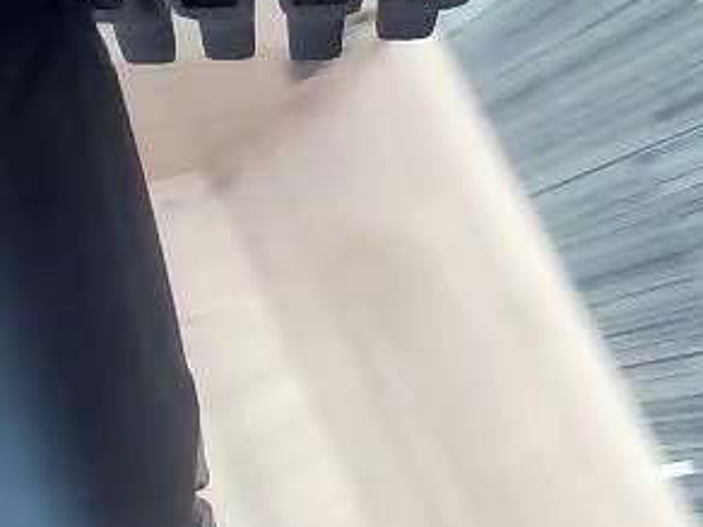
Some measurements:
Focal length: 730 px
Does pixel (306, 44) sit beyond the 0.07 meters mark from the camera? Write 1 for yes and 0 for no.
1
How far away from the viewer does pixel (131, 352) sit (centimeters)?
6.8
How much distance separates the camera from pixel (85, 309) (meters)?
0.061
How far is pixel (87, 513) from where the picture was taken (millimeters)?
67
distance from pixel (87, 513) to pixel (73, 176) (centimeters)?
3.1
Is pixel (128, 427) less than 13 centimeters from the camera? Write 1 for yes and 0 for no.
1
